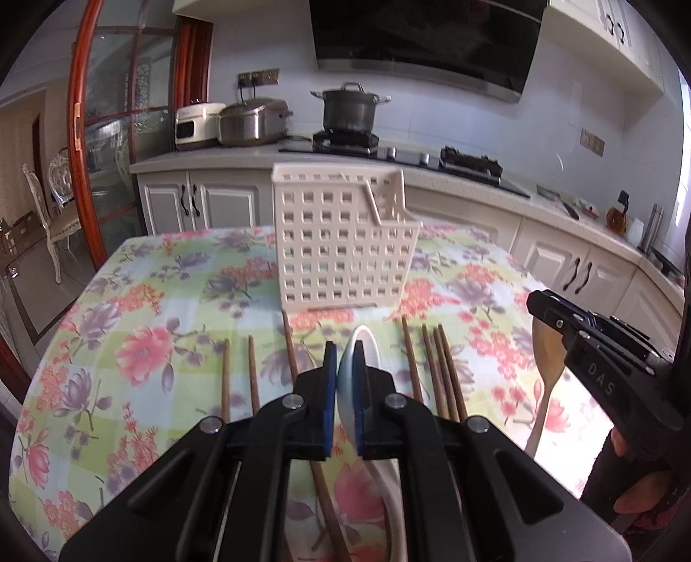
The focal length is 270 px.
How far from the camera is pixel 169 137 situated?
1152 mm

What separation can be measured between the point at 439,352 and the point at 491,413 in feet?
0.282

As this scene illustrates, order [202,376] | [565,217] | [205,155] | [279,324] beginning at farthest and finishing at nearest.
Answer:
[205,155]
[565,217]
[279,324]
[202,376]

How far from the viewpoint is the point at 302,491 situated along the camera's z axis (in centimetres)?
14.2

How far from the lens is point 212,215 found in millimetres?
890

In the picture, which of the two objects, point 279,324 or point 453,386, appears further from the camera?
point 279,324

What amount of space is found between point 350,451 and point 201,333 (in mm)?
190

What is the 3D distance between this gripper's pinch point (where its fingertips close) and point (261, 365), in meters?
0.133

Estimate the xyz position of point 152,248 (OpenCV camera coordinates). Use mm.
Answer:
(-349, -66, 392)

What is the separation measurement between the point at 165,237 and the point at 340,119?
69.0 centimetres

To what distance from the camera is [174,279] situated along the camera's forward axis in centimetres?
32.5

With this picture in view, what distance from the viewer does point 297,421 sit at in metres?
0.070

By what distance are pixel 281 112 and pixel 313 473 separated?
1.218m

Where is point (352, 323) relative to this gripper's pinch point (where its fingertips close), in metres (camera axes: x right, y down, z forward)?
(0.009, 0.007, 0.160)

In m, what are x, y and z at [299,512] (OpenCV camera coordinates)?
(-0.030, 0.152, 0.128)

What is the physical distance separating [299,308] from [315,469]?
0.174m

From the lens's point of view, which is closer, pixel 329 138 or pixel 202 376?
pixel 202 376

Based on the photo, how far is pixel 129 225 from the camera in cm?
107.3

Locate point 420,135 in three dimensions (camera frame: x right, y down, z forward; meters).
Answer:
(0.351, -0.690, 1.058)

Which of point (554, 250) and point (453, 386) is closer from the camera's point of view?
point (453, 386)

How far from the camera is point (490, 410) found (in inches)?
8.00

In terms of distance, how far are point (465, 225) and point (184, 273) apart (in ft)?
2.267

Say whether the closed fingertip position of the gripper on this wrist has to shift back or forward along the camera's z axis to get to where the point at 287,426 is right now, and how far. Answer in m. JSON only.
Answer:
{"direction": "back", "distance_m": 0.064}

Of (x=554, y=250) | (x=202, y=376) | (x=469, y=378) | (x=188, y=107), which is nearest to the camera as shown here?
(x=202, y=376)

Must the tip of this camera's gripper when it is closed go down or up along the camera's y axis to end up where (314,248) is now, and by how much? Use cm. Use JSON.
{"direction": "up", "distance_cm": 6.9}

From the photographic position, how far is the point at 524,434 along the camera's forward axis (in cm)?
17.7

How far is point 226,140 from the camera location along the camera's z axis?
0.904 m
